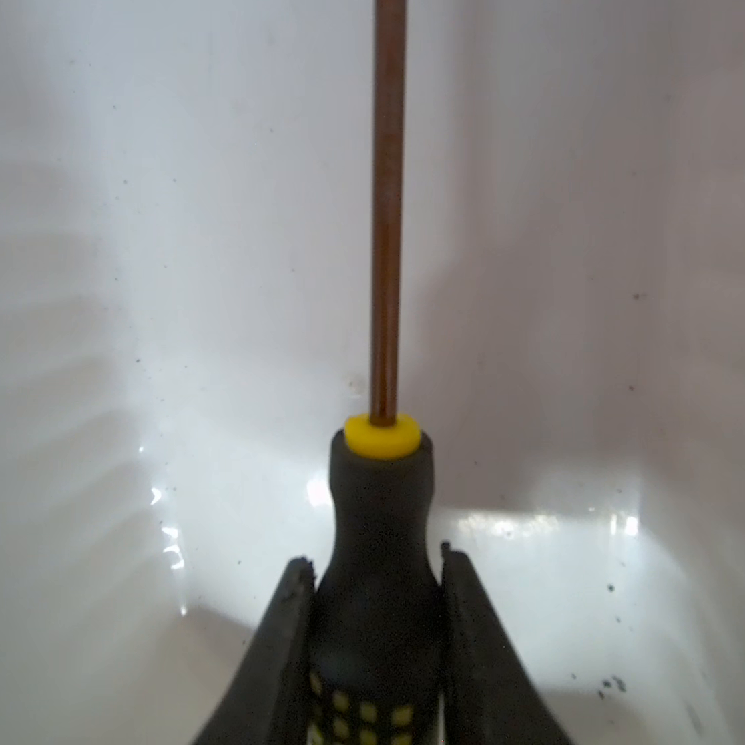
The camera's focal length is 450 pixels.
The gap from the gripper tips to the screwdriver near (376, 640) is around 0.022 metres.
